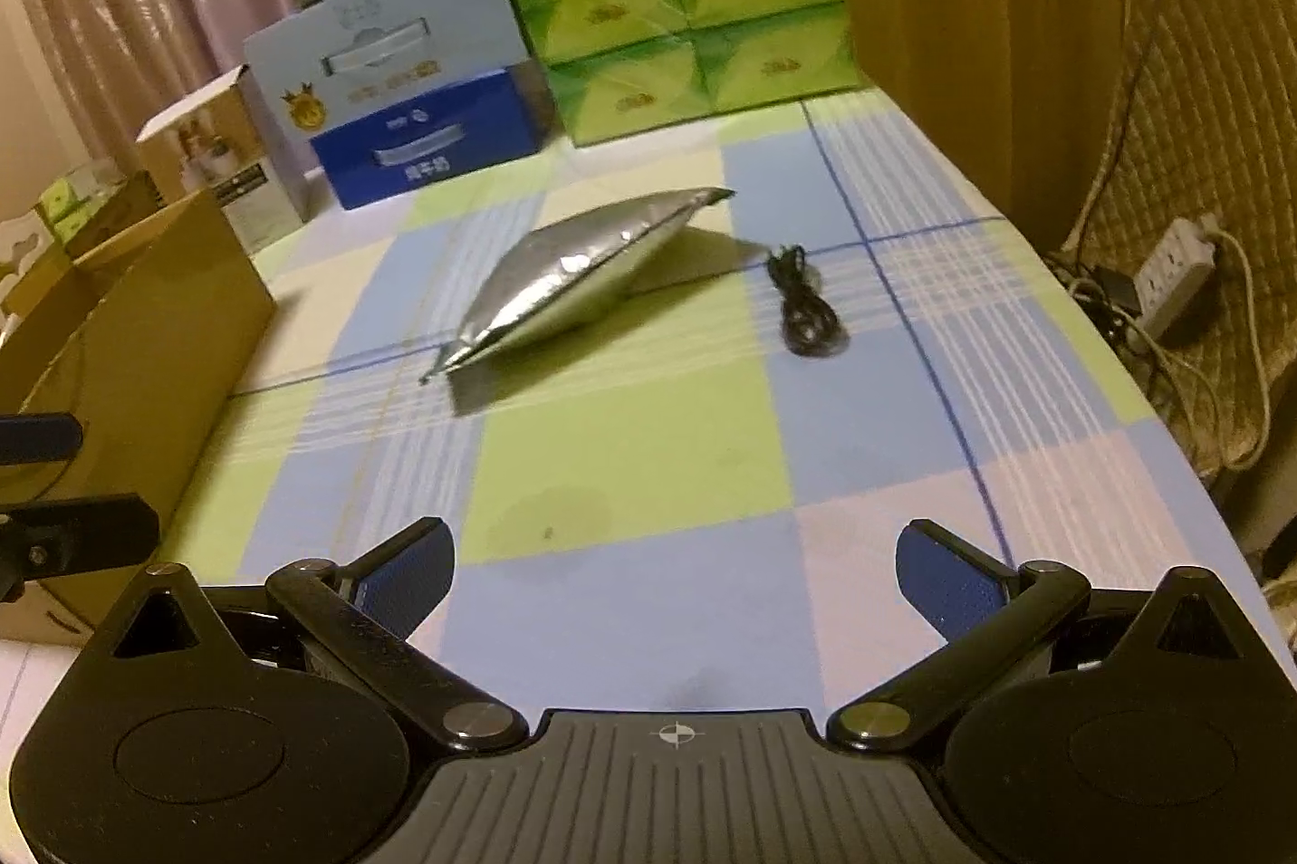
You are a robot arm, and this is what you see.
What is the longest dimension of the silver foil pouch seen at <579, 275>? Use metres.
0.164

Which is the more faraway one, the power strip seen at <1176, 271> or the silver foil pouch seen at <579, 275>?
power strip

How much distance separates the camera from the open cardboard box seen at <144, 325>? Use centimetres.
34.5

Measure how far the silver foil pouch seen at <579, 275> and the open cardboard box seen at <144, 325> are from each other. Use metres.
0.300

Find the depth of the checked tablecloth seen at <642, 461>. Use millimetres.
297

